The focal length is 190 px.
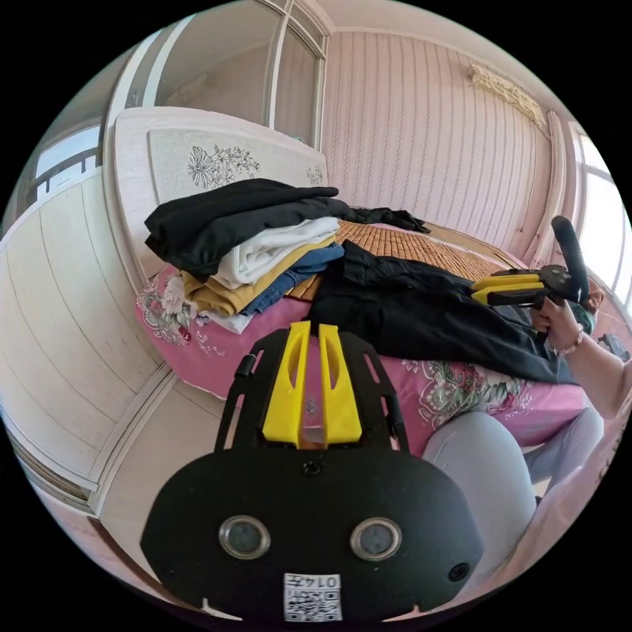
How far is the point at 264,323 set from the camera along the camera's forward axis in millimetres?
395

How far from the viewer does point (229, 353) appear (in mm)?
431

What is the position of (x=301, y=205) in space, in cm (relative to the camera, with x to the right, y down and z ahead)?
(-3.4, -22.6, 31.7)

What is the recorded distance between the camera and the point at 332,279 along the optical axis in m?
0.494

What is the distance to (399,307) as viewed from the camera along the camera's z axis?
1.233ft

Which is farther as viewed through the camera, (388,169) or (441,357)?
(388,169)

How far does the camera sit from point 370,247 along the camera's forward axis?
31.42 inches

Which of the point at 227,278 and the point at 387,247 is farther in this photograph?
the point at 387,247

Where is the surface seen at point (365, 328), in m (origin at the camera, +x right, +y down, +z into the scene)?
(0.088, 0.012, 0.344)

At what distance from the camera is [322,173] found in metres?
1.917

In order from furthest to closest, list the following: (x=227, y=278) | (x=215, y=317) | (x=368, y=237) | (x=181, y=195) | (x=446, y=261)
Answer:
1. (x=368, y=237)
2. (x=446, y=261)
3. (x=181, y=195)
4. (x=215, y=317)
5. (x=227, y=278)

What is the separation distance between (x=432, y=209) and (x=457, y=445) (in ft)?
9.170

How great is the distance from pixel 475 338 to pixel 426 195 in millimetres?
2595

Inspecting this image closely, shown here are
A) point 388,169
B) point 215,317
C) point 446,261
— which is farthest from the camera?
point 388,169

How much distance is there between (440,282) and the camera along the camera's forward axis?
0.444 meters

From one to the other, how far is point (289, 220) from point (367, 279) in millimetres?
261

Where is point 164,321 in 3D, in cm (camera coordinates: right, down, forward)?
(-49.5, -0.2, 47.0)

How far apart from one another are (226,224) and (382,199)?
267.3 cm

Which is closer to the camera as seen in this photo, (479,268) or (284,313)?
(284,313)

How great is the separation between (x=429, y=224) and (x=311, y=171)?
1501 mm

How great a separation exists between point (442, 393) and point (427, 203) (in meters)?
2.709

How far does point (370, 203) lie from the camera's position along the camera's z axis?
2229 mm

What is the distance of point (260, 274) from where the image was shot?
33.0 cm
